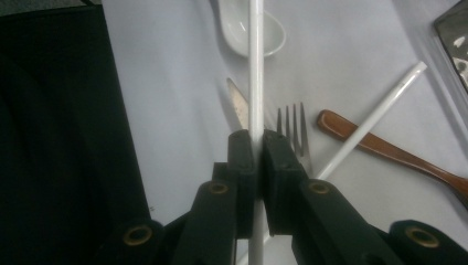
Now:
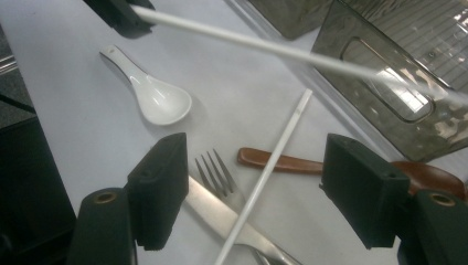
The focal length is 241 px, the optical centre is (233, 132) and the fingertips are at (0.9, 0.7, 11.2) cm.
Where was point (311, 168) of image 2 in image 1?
[398, 158]
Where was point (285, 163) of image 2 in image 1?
[369, 143]
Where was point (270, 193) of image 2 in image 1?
[342, 170]
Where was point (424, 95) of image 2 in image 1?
out of view
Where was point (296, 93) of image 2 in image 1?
[403, 62]
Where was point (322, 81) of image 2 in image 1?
[440, 56]
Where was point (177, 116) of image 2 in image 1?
[263, 51]
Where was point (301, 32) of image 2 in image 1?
out of view
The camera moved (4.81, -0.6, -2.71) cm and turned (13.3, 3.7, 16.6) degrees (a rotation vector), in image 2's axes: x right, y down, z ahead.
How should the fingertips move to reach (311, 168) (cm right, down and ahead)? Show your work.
In image 1: (398, 158)
Lens distortion: small
Without the rotation = (398, 158) rotated by (-13.3, -3.7, -16.6) degrees = (389, 167)
Shift in x = 389 - 311 = 78 px
Pixels from centre = 389 - 233 = 156 px
Depth = (focal length × move right - pixels from centre × move ahead) / shift = (241 × 4.81 - 156 × (-2.71)) / 78 = (1159.21 - (-422.76)) / 78 = 1581.97 / 78 = 20.3 cm
Right of the camera = (x - centre x) × depth / focal length = (311 - 233) × 20.3 / 241 = 6.6 cm
Down from the camera = (y - centre y) × depth / focal length = (168 - 132) × 20.3 / 241 = 3.0 cm
Offset = (right, down, depth) - fingertips = (6.6, 3.0, 20.3) - (0.9, 0.7, 11.2) = (5.7, 2.3, 9.1) cm
Between the fingers? no
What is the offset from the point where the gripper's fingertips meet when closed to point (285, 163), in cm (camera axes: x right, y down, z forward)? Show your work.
In image 1: (369, 143)
Lens distortion: small
Without the rotation = (369, 143) rotated by (-13.3, -3.7, -16.6) degrees = (357, 161)
Shift in x = 357 - 285 = 72 px
Pixels from centre = 357 - 233 = 124 px
Depth = (focal length × move right - pixels from centre × move ahead) / shift = (241 × 4.81 - 124 × (-2.71)) / 72 = (1159.21 - (-336.04)) / 72 = 1495.25 / 72 = 20.8 cm
Right of the camera = (x - centre x) × depth / focal length = (285 - 233) × 20.8 / 241 = 4.5 cm
Down from the camera = (y - centre y) × depth / focal length = (163 - 132) × 20.8 / 241 = 2.7 cm
Offset = (right, down, depth) - fingertips = (4.5, 2.7, 20.8) - (0.9, 0.7, 11.2) = (3.6, 2.0, 9.6) cm
Between the fingers? no
